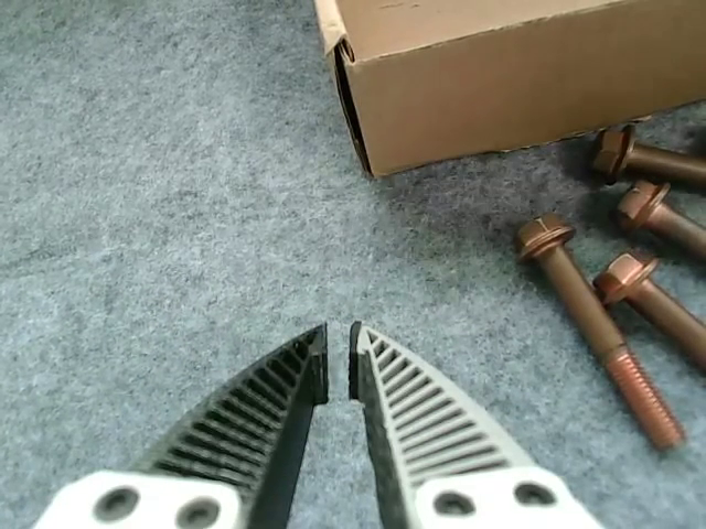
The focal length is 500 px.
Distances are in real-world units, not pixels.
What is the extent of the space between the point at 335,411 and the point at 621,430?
84 millimetres

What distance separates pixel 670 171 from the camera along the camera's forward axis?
6.26 inches

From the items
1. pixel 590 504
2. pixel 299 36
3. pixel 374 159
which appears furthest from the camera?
pixel 299 36

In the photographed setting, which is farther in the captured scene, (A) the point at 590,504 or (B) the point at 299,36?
(B) the point at 299,36

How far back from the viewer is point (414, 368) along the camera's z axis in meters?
0.11

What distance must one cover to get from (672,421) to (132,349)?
0.17m

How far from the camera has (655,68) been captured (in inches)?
5.87

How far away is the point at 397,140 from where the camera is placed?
0.534 ft

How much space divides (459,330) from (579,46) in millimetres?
89

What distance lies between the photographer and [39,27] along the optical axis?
25.7cm

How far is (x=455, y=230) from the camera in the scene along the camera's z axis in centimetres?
17.4

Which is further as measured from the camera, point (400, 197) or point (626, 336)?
point (400, 197)

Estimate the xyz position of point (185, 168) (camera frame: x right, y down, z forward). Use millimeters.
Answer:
(-69, -39, 205)

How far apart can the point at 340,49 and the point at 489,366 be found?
0.336 feet

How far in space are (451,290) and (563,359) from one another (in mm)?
40

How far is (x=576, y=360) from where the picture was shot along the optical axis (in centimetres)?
15.2

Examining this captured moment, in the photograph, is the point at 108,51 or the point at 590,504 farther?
the point at 108,51

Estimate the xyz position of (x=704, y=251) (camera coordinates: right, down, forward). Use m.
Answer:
(0.104, -0.004, 0.147)

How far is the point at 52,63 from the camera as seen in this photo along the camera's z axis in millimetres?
244

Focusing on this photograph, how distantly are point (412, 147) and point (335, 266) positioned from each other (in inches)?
1.92

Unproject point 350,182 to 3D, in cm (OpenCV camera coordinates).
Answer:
(-0.1, -3.1, 18.9)

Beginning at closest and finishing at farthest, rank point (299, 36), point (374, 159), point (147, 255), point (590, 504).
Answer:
1. point (590, 504)
2. point (374, 159)
3. point (147, 255)
4. point (299, 36)

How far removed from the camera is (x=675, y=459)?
0.14 m
